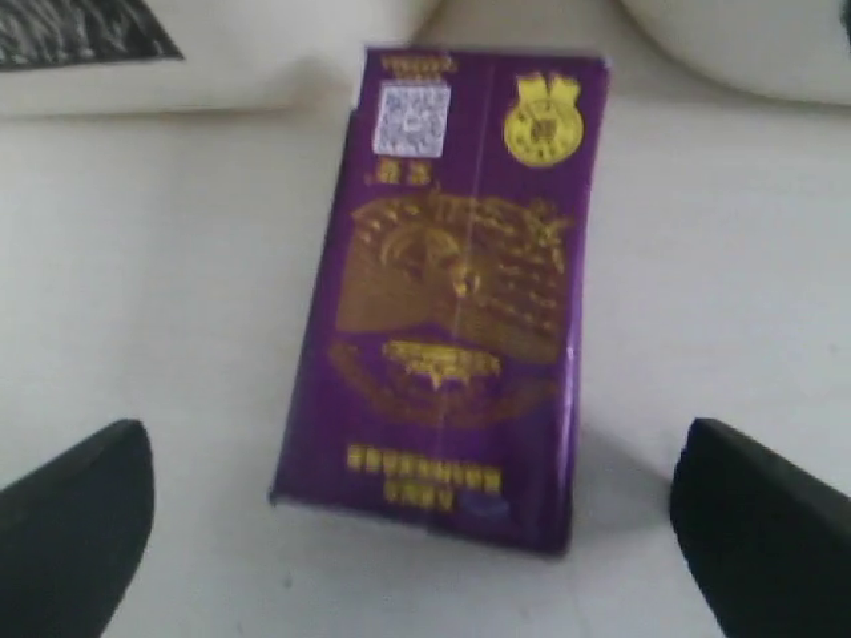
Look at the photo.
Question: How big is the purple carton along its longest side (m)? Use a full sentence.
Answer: Along its longest axis, the purple carton measures 0.083 m.

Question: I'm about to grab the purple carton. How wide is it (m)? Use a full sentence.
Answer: The breadth of the purple carton is about 0.046 m.

